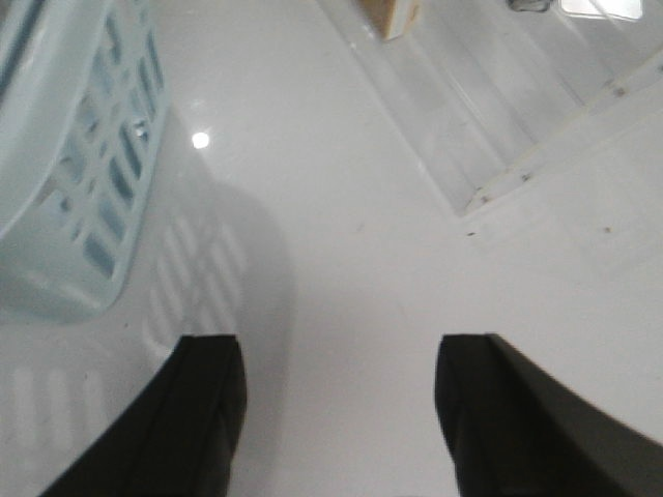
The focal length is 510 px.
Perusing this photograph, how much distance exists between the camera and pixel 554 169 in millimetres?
347

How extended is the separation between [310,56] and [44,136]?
262 mm

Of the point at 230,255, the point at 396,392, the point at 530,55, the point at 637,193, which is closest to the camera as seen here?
the point at 396,392

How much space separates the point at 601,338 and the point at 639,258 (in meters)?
0.061

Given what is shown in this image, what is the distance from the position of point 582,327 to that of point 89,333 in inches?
11.41

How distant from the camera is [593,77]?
377mm

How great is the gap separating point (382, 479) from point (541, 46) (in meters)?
0.322

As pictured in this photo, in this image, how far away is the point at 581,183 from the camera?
34.4 centimetres

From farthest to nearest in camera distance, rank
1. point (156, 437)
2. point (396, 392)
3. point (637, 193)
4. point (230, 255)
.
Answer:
point (637, 193), point (230, 255), point (396, 392), point (156, 437)

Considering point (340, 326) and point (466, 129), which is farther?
point (466, 129)

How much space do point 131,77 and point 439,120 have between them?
0.666 ft

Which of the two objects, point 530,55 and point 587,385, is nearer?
point 587,385

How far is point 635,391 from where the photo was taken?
0.296 meters

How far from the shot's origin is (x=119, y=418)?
0.279ft

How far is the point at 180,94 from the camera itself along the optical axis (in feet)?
1.172

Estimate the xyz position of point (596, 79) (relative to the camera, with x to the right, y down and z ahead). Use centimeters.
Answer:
(19.6, -11.5, 37.6)

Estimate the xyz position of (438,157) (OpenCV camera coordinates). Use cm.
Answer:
(7.5, -5.3, 34.7)

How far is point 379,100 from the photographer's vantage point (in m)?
0.362

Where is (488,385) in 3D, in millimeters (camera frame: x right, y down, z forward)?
(30, 28, 95)

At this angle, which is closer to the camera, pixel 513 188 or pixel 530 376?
pixel 530 376

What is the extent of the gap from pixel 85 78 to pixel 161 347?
178mm

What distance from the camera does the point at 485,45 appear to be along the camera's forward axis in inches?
15.04

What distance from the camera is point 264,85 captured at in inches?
14.28
